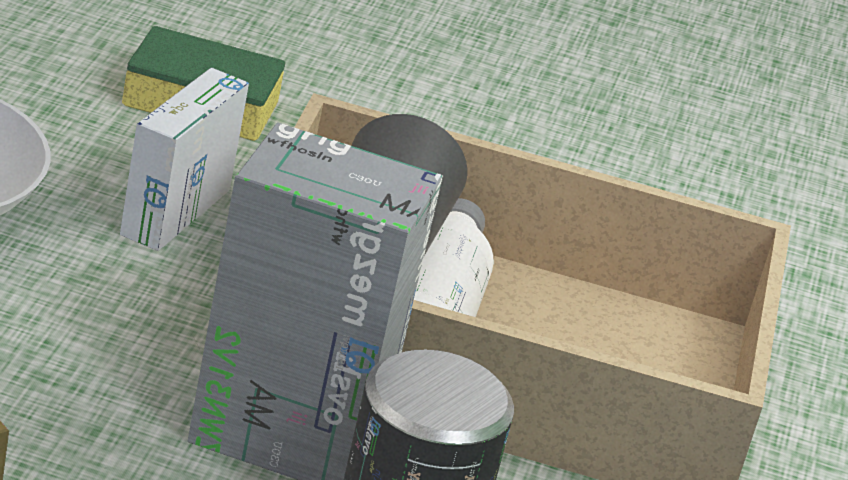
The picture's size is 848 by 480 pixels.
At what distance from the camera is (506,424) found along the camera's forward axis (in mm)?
1178

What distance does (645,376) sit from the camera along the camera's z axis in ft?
4.25

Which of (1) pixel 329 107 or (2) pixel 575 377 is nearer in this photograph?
(2) pixel 575 377

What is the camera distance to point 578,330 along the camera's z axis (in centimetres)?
145.2

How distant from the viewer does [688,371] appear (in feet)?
4.72

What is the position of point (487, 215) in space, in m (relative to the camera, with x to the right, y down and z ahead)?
(0.039, -0.015, 1.491)

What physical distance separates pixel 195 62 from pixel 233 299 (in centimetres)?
37.0

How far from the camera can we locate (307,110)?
1464 millimetres

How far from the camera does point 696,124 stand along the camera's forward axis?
1.71 m

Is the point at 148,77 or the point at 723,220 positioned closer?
the point at 723,220

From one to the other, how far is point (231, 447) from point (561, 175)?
0.30 meters

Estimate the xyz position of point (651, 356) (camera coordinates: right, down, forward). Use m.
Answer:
(0.135, 0.069, 1.444)

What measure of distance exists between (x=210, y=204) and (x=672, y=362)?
0.30 meters

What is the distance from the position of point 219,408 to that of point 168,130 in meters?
0.20

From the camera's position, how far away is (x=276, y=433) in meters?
1.27

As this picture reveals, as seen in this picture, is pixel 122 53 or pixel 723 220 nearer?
pixel 723 220

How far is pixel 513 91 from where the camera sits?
5.568ft
